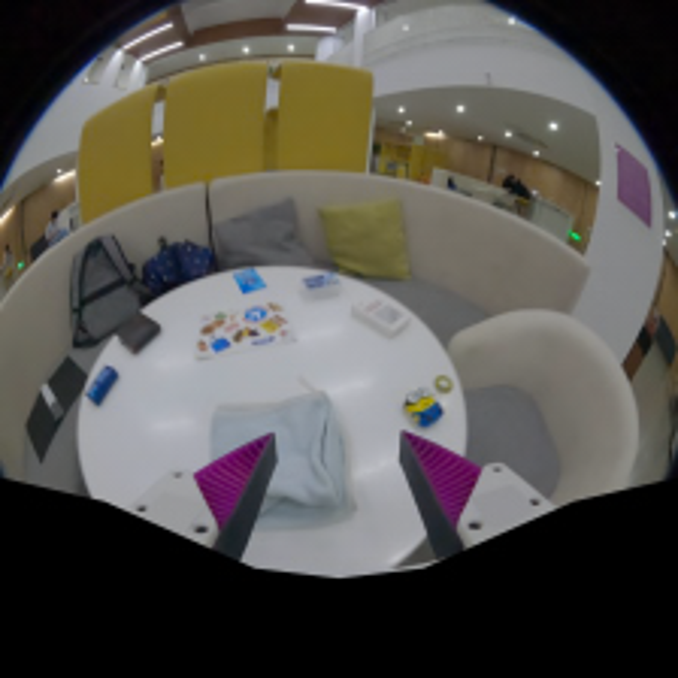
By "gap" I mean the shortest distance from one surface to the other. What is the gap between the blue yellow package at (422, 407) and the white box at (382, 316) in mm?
158
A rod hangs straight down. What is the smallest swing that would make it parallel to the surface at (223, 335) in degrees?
90
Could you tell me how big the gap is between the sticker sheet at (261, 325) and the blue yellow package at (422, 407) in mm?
260
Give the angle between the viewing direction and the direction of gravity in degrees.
48
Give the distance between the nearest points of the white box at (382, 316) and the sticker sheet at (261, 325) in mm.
144
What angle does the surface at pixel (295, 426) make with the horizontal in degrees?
7
